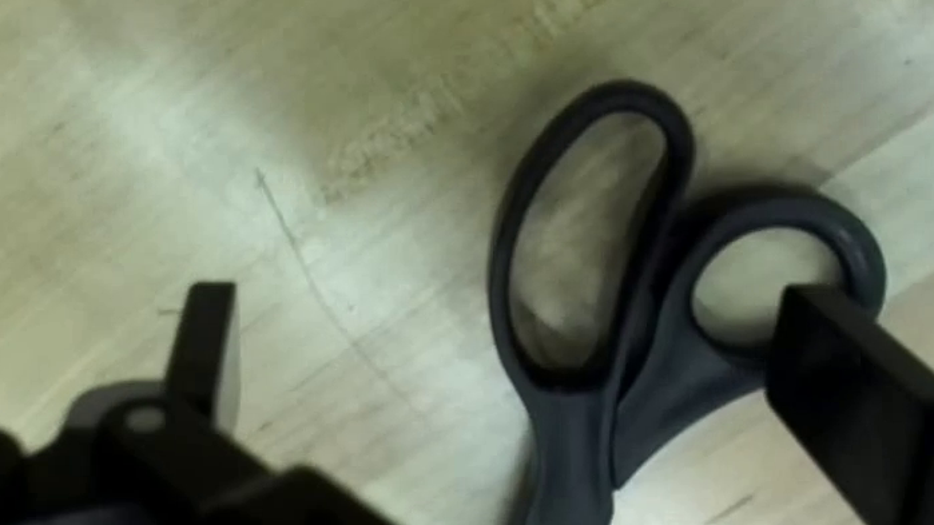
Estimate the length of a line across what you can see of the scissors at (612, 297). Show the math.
Actual size ≈ 6.3 cm
Opposite edges: (511, 178), (710, 413)
Apparent size = sqrt((710 - 511)^2 + (413 - 178)^2) = 308 px
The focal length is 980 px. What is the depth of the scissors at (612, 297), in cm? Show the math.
Depth = focal length * actual size / apparent size = 980 * 6.3 / 308 = 20.0 cm
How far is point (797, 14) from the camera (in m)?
0.177
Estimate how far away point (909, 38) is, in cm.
17.5
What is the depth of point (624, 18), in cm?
18.3
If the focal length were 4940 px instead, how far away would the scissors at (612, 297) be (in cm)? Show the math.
Depth = focal length * actual size / apparent size = 4940 * 6.3 / 308 = 101.0 cm
